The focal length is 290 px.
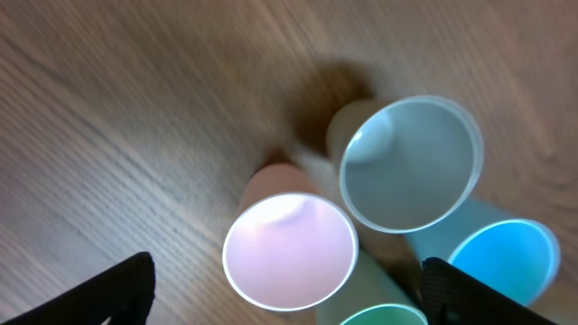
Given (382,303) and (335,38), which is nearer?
(382,303)

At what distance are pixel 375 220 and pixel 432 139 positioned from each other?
2.55 inches

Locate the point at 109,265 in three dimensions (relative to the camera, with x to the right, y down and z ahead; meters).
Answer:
(-0.154, 0.088, 0.248)

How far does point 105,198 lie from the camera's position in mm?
230

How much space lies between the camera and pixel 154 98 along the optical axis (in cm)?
21.1

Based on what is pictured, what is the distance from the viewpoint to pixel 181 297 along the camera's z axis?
0.266 m

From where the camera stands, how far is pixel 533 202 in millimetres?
273

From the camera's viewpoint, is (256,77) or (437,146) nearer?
(437,146)

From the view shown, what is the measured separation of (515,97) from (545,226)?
0.457ft

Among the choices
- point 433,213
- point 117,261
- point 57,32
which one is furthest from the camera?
point 117,261

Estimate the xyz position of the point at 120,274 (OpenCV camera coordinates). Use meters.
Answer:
(-0.045, 0.029, 0.077)

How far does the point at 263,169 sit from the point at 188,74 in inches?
3.49

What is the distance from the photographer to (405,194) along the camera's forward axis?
194 mm

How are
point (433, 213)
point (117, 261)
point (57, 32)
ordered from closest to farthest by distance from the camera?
1. point (433, 213)
2. point (57, 32)
3. point (117, 261)

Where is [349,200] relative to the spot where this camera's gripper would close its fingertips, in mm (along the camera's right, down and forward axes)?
(34, -13, 67)

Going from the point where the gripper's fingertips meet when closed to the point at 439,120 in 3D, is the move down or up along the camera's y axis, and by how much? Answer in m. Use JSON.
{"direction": "up", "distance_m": 0.058}

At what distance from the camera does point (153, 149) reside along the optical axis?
0.222 meters

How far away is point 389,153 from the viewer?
9.20 inches

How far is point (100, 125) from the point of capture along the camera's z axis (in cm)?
21.3

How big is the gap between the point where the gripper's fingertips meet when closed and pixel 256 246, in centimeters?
12.6

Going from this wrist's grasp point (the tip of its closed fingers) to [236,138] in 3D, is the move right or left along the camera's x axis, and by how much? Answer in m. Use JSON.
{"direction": "left", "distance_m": 0.041}

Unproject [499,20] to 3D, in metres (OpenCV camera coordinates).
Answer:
(0.157, -0.108, 0.218)

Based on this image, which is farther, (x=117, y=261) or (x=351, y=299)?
(x=117, y=261)

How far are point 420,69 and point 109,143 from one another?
241 millimetres

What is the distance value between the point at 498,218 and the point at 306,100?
0.147m

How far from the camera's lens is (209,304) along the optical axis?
271 millimetres

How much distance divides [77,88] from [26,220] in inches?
4.60
